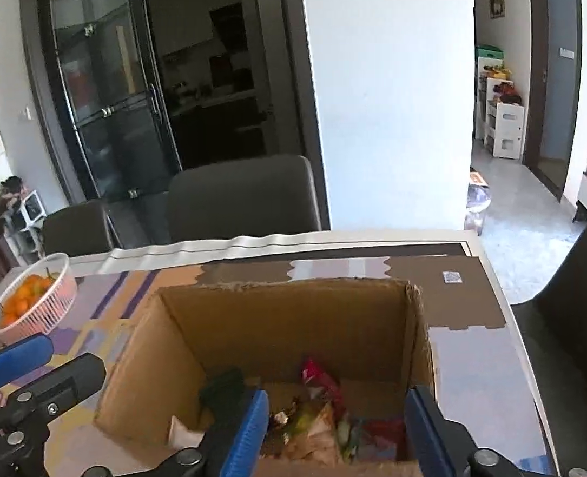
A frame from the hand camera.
Compared with the spot at (526, 406), is the spot at (552, 146) closer to the camera? Write 1 for yes and 0 for no. 0
Is the spot at (433, 314) set back farther from the camera than the spot at (523, 391)? Write 1 for yes and 0 for no. 1
Looking at this photo, what's the depth of the spot at (523, 373)? Roughly is fine. ~294 millimeters
which is nearer, the spot at (340, 276) or the spot at (446, 383) the spot at (446, 383)
Please determine how far apart the spot at (523, 391) and the spot at (552, 146) are. Roughly is fine. ~3257 millimeters
Next, the distance between the spot at (340, 276) and the spot at (523, 373). Roughly is fine. ~303 millimeters
Any idea how far the spot at (433, 314) is from the spot at (526, 406)? Roughly is fine. ~177 millimeters
